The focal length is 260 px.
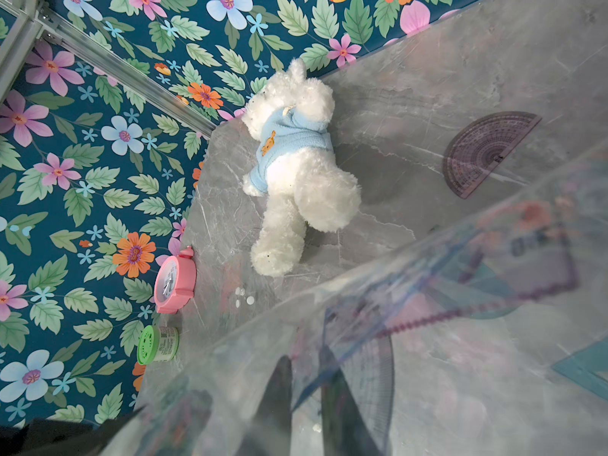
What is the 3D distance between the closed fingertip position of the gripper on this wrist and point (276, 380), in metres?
0.02

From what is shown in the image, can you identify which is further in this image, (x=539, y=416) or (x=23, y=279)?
(x=23, y=279)

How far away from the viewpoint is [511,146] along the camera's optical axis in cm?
26.4

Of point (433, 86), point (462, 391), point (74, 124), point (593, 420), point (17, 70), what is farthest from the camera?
point (74, 124)

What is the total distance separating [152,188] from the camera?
67.5 centimetres

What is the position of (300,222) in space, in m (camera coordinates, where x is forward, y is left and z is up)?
(0.345, 0.004, 0.008)

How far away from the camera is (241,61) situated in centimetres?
51.8

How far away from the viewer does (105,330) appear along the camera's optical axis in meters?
0.60

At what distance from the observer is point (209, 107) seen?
27.18 inches

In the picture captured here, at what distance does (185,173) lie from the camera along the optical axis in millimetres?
744

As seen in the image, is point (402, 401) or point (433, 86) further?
point (433, 86)

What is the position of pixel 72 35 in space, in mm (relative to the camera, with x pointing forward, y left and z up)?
(519, 492, 378)

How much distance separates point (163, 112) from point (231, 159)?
0.860 ft

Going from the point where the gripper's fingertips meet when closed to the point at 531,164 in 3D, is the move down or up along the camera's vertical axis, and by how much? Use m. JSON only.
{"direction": "up", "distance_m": 0.106}

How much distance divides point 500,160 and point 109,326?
803mm

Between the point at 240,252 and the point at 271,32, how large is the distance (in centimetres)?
37.8

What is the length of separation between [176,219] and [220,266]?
0.30 meters

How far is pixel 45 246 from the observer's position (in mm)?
520

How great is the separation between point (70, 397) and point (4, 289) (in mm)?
255

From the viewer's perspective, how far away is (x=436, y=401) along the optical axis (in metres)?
0.25

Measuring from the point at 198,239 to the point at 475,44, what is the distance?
59.9cm

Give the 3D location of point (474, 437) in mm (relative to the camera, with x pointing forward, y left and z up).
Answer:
(224, -144, -166)

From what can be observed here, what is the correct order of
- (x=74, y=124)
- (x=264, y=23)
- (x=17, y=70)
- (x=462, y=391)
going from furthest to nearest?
(x=74, y=124), (x=17, y=70), (x=264, y=23), (x=462, y=391)

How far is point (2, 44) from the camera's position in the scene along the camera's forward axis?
0.45 m

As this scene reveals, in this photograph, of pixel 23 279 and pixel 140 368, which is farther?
pixel 140 368

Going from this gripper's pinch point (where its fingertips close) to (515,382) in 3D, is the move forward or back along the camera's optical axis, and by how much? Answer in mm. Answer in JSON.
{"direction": "forward", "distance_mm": 121}

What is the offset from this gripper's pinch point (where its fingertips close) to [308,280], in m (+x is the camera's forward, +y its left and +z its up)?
(0.280, -0.008, -0.023)
